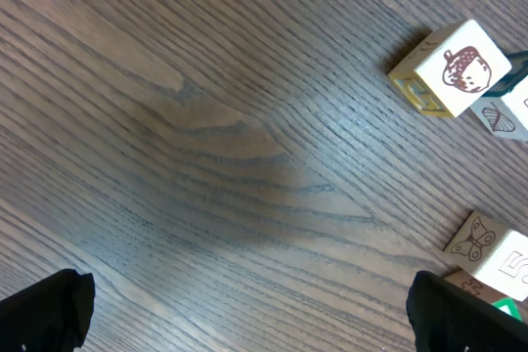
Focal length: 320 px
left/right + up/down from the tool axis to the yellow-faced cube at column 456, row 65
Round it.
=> 10 centimeters right / 6 centimeters up
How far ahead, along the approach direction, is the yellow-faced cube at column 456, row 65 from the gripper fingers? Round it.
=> roughly 7 centimeters
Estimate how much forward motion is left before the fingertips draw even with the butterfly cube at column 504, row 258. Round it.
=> roughly 5 centimeters
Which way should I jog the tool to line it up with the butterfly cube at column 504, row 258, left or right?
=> right
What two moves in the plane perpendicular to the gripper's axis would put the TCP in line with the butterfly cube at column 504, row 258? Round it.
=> 13 centimeters right / 3 centimeters down
